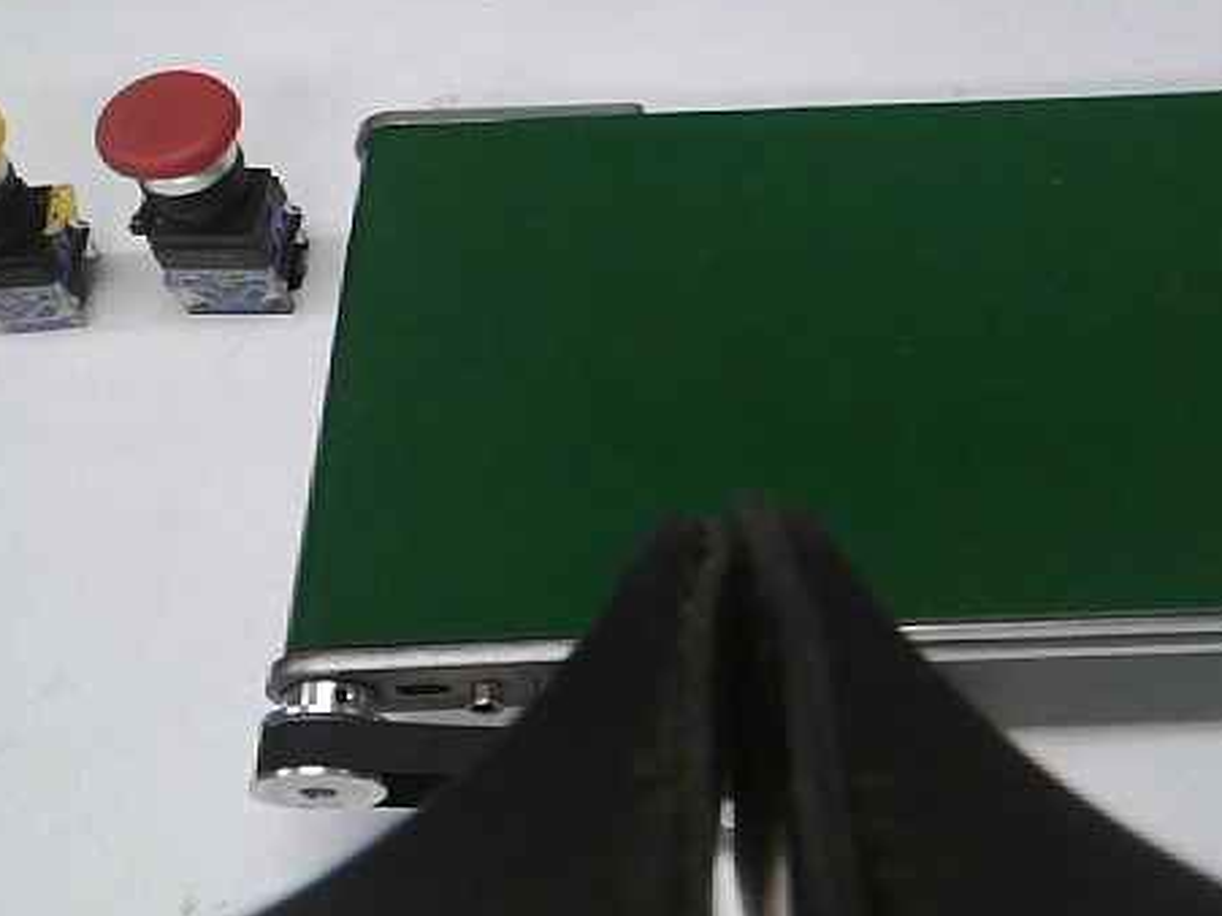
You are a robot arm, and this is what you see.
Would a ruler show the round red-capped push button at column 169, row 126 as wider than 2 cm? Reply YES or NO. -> YES
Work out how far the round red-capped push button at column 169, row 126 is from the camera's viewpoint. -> about 362 mm
